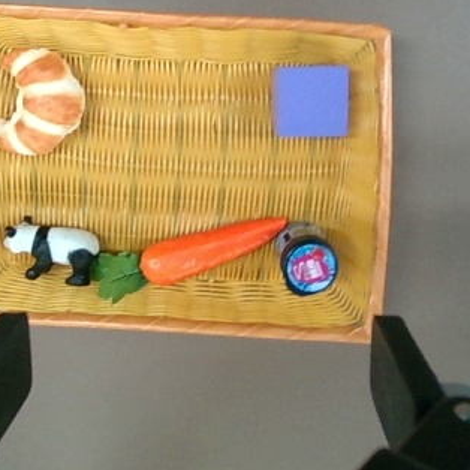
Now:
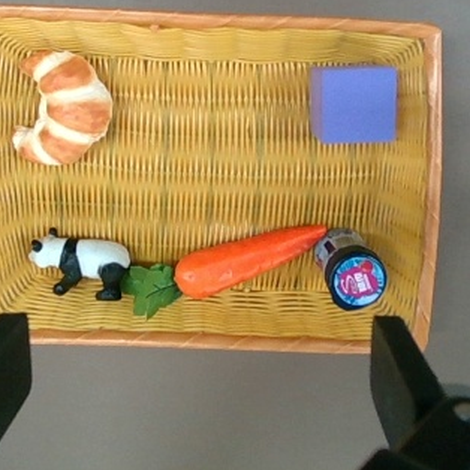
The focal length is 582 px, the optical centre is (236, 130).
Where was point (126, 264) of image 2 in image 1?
[95, 251]
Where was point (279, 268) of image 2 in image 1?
[242, 259]
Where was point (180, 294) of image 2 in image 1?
[146, 281]
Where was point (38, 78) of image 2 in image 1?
[15, 73]
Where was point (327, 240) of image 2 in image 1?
[286, 232]
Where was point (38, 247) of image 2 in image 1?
[11, 233]
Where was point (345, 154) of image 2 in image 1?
[305, 151]
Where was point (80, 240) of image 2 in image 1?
[52, 227]
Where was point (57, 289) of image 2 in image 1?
[29, 274]
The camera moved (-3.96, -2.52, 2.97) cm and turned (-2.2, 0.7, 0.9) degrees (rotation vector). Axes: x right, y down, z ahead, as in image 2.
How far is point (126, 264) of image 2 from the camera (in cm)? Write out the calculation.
Match in image 1: (95, 251)
Lens distortion: small
Without the rotation = (95, 251) rotated by (2.2, -0.7, -0.9) degrees = (90, 230)
Disparity in x = 90 − 126 = -36 px
Pixels from centre = 90 − 236 = -146 px
Depth = (focal length × move right − pixels from centre × move ahead) / disparity = (582 × (-3.96) − (-146) × 2.97) / (-36) = (-2304.72 − (-433.62)) / (-36) = -1871.1 / (-36) = 52.0 cm
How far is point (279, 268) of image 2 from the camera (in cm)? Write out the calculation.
Match in image 1: (242, 259)
Lens distortion: small
Without the rotation = (242, 259) rotated by (2.2, -0.7, -0.9) degrees = (237, 236)
Disparity in x = 237 − 279 = -42 px
Pixels from centre = 237 − 236 = 1 px
Depth = (focal length × move right − pixels from centre × move ahead) / disparity = (582 × (-3.96) − 1 × 2.97) / (-42) = (-2304.72 − 2.97) / (-42) = -2307.69 / (-42) = 54.9 cm
